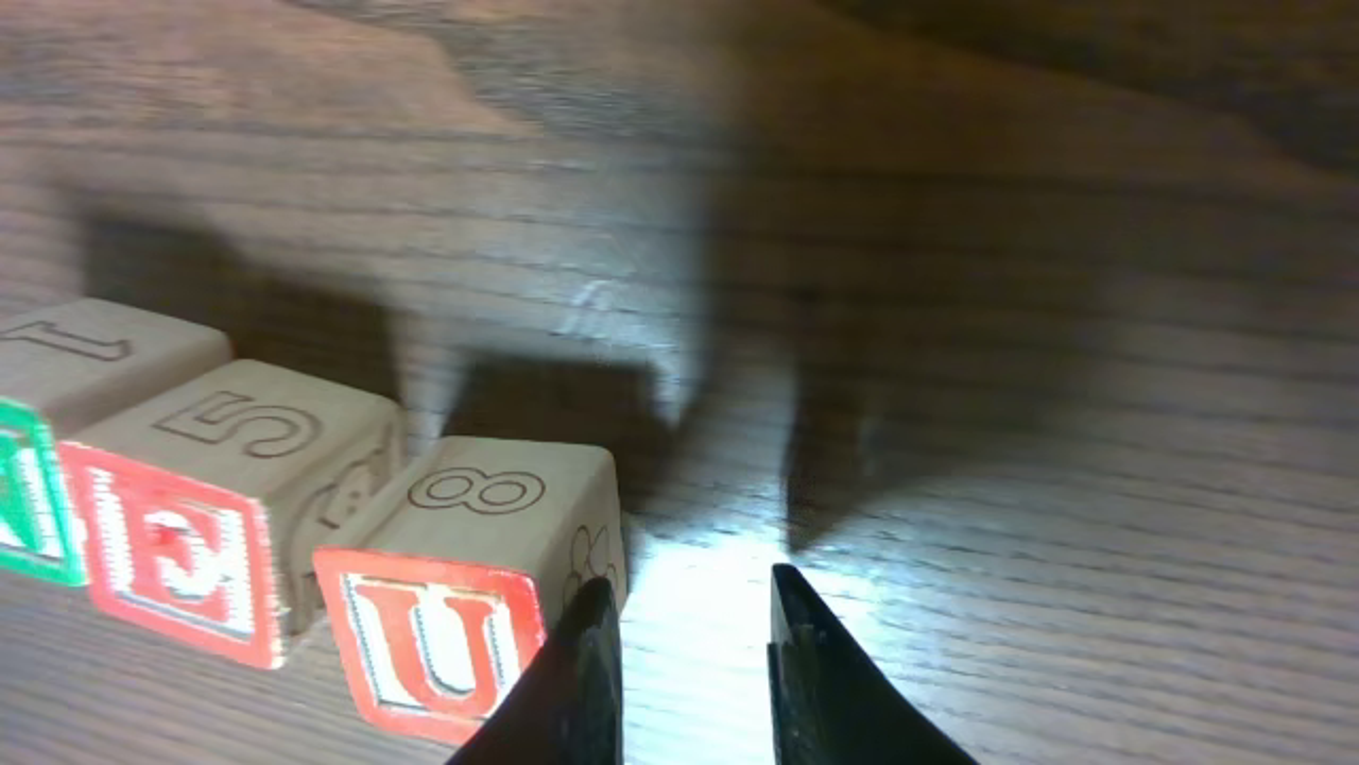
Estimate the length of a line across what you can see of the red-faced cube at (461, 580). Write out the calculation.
Physical size ≈ 4.5 cm
Endpoints: (348, 682), (605, 453)
Apparent size = √((605 − 348)² + (682 − 453)²) = 344 px
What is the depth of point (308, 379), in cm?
10.9
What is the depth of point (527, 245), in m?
0.10
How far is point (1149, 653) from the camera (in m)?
0.10
